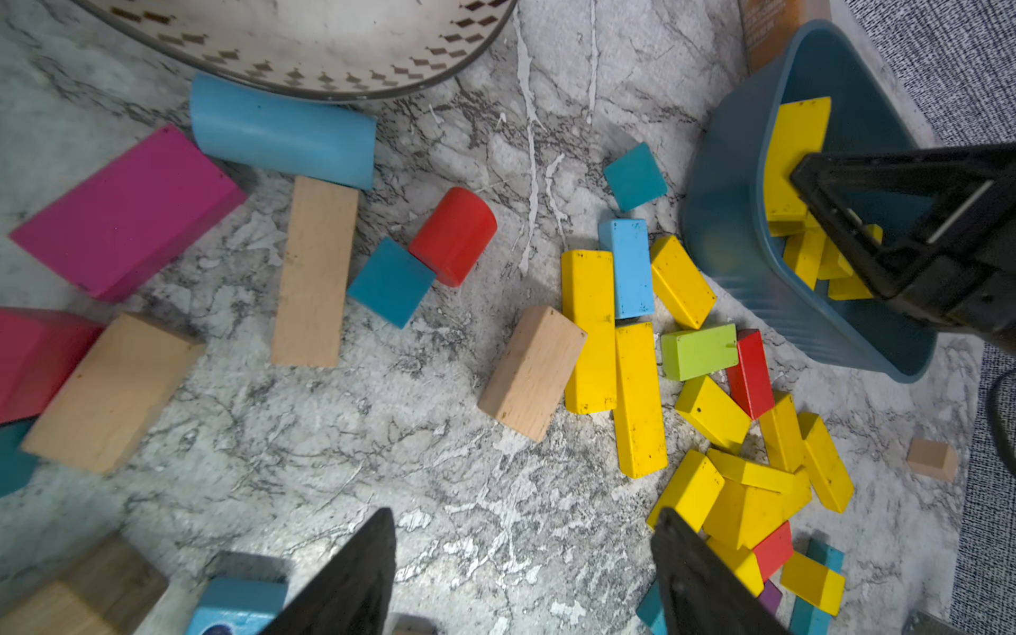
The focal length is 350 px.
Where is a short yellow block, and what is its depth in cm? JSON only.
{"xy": [640, 408], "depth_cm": 22.0}
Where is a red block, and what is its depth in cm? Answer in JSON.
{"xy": [450, 243], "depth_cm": 16.0}
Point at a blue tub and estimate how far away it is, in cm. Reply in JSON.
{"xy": [855, 334], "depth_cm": 23.0}
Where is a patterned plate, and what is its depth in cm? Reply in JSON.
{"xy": [312, 49], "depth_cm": 15.2}
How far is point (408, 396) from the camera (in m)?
0.177
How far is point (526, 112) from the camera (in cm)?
20.3
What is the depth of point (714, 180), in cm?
21.5
